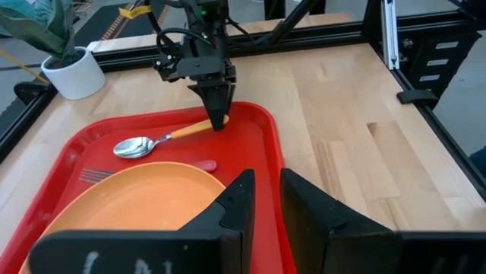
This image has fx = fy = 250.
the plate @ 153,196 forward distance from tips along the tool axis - 19.1 centimetres
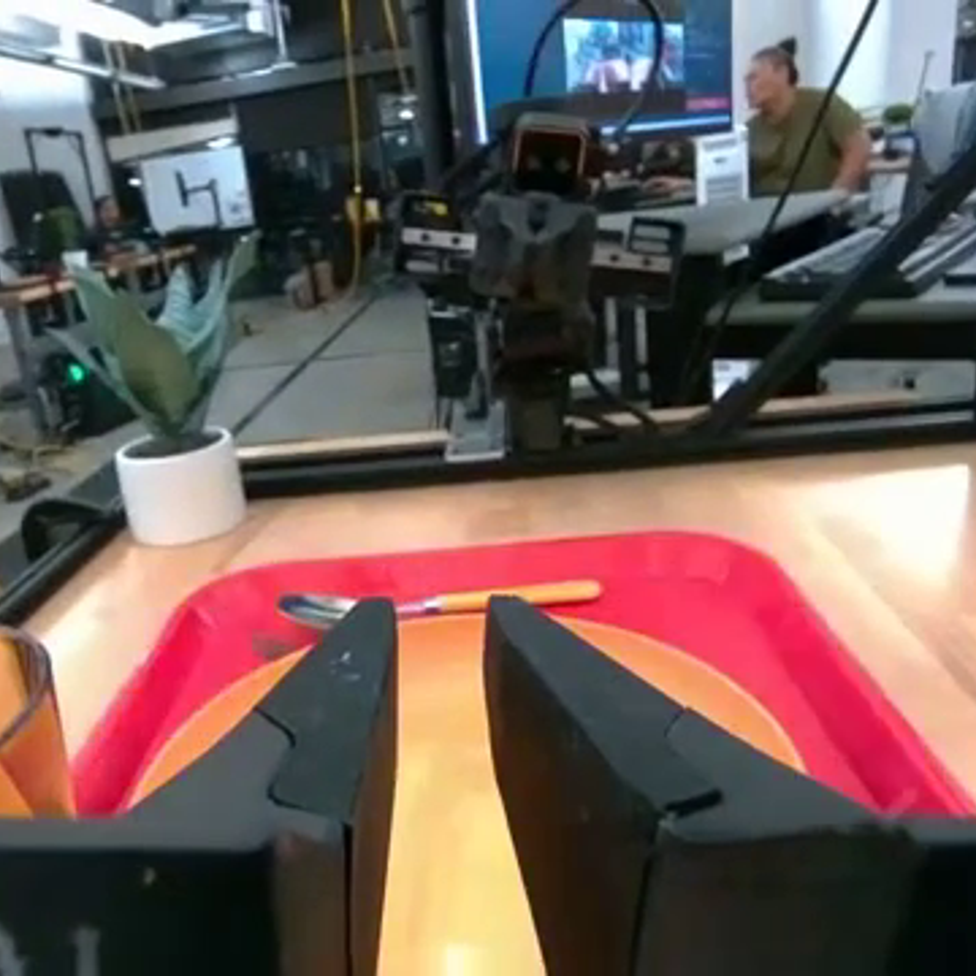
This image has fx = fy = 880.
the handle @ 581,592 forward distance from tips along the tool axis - 37.4 centimetres
